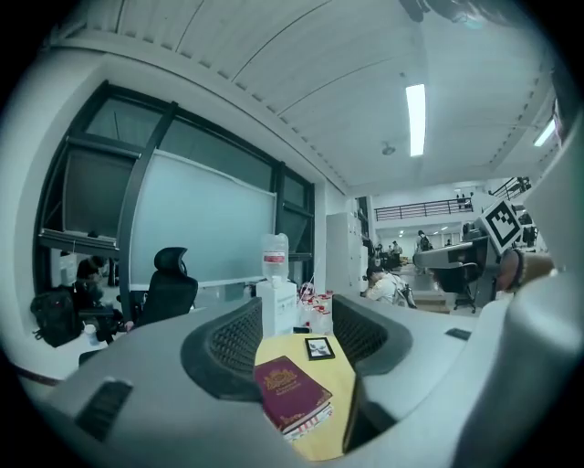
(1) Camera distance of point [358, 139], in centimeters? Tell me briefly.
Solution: The z-distance from the camera to point [358, 139] is 180.0 cm.
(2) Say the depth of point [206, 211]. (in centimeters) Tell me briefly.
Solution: Point [206, 211] lies at roughly 126.1 cm from the camera.
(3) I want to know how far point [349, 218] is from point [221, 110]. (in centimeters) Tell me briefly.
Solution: The Euclidean distance from point [349, 218] to point [221, 110] measures 232.8 cm.
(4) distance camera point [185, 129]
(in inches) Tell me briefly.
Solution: Point [185, 129] appears at a camera distance of 42.7 in.
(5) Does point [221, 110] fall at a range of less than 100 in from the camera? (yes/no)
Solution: Yes
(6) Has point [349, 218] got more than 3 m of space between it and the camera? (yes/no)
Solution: No
